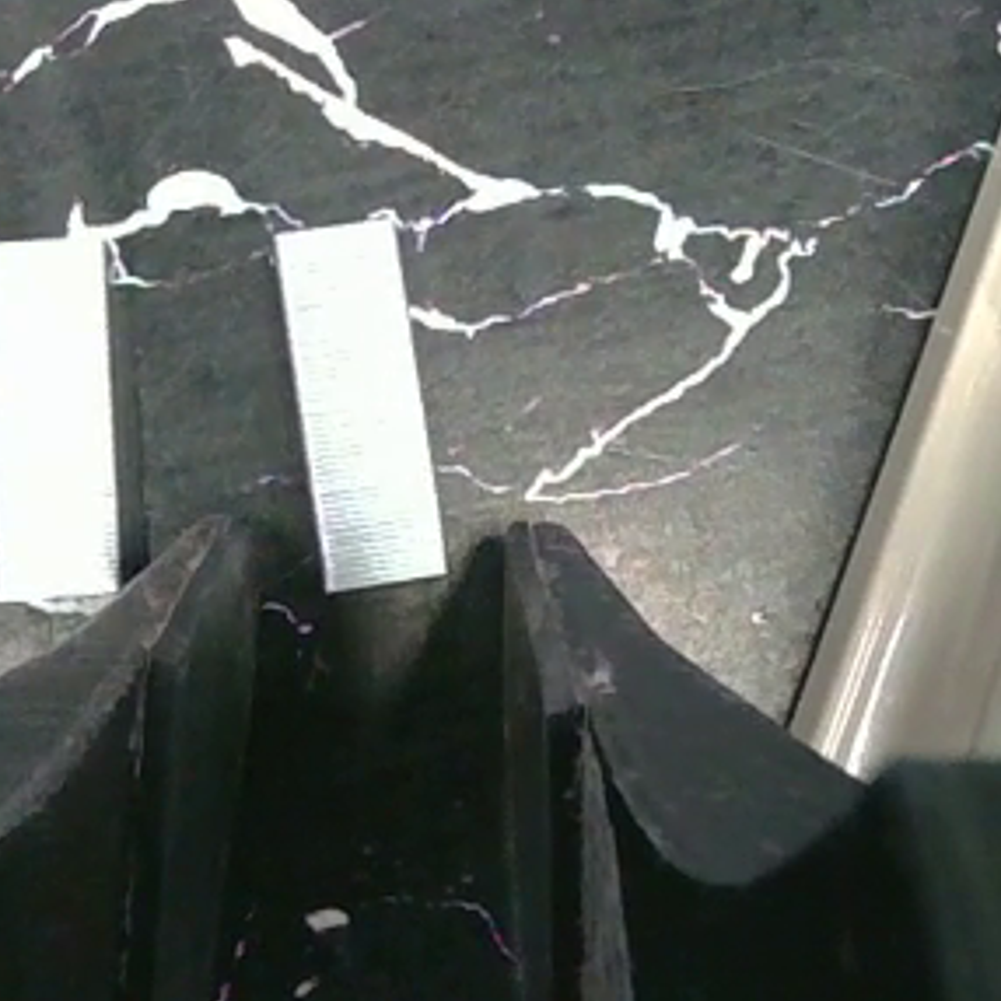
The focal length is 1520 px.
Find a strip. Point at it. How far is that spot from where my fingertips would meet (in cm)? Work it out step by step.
Where the fingertips would meet: pixel (370, 556), depth: about 14.9 cm
Strip: pixel (358, 404), depth: about 15.6 cm
Forward = object depth - fingertip depth = 15.6 - 14.9 = 0.7 cm
Right of the fingertips: about -0.2 cm
Down from the fingertips: about -1.5 cm
Total distance = sqrt(forward^2 + right^2 + down^2) = sqrt(0.7^2 + (-0.2)^2 + (-1.5)^2) = 1.7 cm
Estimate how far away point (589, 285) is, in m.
0.16
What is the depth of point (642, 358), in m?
0.16
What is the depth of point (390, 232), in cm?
16.0
